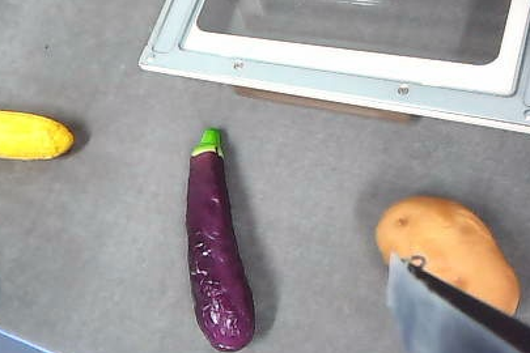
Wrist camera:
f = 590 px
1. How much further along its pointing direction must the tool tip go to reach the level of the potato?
18.3 cm
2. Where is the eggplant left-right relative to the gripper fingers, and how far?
right: 1.2 cm
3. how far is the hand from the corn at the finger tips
40.0 cm
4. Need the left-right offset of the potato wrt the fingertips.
right: 14.3 cm
